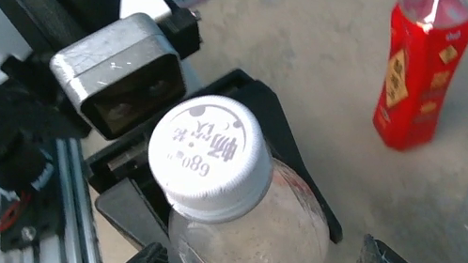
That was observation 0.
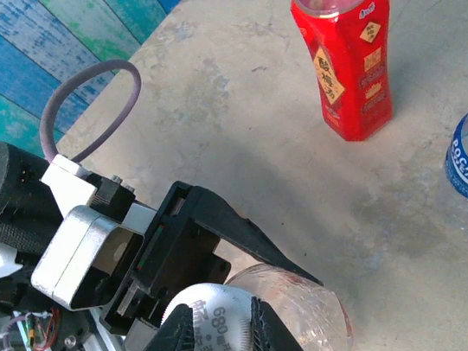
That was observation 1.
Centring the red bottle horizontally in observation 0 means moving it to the left.
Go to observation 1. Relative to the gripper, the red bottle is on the right.
